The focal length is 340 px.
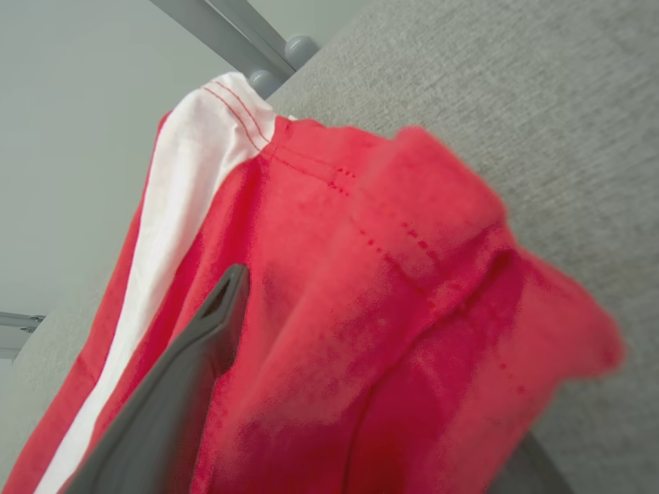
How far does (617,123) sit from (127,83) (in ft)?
1.719

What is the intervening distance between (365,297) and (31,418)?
1.154 feet

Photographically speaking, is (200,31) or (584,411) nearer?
(584,411)

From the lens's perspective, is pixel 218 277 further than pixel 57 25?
No

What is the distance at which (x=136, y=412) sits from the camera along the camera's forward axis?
6.0cm

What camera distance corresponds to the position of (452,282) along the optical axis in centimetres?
8.4

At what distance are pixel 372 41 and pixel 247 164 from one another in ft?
0.257

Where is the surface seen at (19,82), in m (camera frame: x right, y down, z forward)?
(-0.400, -0.213, 0.394)

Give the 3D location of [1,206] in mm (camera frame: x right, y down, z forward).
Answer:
(-600, -74, 560)

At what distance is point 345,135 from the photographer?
12.0cm

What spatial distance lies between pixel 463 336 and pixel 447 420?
19 millimetres

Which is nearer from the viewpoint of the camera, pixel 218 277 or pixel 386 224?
pixel 386 224

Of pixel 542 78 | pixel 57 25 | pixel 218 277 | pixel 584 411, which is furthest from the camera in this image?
pixel 57 25

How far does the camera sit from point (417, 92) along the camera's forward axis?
0.121 meters

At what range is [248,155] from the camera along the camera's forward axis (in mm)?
137

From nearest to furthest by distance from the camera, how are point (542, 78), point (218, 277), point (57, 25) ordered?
point (542, 78) < point (218, 277) < point (57, 25)

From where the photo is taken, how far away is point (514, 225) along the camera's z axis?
3.45 inches

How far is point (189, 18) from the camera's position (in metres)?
0.386

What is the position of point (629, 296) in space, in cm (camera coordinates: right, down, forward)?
(6.0, 1.0, 7.1)

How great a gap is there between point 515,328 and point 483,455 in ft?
0.089

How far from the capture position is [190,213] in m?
0.129

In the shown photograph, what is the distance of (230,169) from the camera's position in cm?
13.4

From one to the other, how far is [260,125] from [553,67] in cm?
10.1
